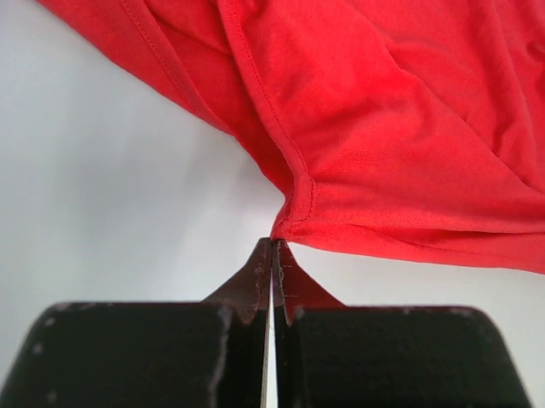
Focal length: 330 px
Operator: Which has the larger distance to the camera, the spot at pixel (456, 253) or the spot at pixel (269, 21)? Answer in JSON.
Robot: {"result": "spot at pixel (456, 253)"}
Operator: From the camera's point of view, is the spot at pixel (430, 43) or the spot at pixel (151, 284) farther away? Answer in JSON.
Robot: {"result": "spot at pixel (430, 43)"}
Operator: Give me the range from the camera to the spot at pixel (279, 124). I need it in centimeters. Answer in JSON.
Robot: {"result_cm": 20.0}
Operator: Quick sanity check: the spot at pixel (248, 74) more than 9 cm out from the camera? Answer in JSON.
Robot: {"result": true}
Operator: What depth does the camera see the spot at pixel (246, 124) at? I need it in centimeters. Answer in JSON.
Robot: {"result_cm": 20.0}
